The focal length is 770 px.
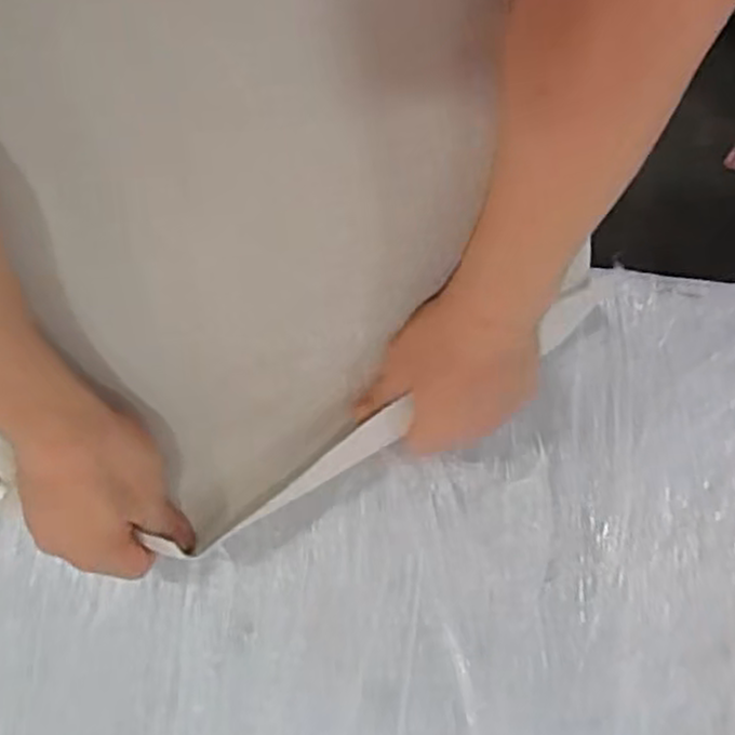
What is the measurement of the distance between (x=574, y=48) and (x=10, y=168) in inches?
10.40

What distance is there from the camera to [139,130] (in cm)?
36.8

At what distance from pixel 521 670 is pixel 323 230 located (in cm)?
32.0

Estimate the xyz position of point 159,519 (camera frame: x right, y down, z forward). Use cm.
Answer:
(-13.4, 9.4, 51.0)

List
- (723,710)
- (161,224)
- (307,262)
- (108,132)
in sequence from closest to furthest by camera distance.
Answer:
(108,132) → (161,224) → (307,262) → (723,710)

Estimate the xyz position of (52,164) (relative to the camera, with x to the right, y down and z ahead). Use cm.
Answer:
(-15.5, -10.0, 36.6)

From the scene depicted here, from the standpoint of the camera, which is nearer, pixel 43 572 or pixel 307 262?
pixel 307 262

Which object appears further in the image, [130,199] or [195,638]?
[195,638]

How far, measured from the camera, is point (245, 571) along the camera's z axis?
559 mm

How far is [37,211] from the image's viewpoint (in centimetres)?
38.2

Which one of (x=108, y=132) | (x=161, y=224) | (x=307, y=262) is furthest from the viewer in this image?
(x=307, y=262)

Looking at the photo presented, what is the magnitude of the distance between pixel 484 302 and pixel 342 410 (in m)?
0.14

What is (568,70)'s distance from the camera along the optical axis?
308 millimetres

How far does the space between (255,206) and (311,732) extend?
0.35m

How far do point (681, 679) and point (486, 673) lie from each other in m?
0.13

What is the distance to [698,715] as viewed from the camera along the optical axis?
537 millimetres

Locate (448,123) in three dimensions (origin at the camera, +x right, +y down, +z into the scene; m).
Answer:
(0.043, -0.134, 0.408)

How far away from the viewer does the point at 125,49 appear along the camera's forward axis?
33.5 centimetres

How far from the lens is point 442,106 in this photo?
40.0cm

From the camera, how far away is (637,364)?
580 mm

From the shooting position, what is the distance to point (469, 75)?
38.7 cm

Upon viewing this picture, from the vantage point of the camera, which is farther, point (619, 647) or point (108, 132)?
point (619, 647)

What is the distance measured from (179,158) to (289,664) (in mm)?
348
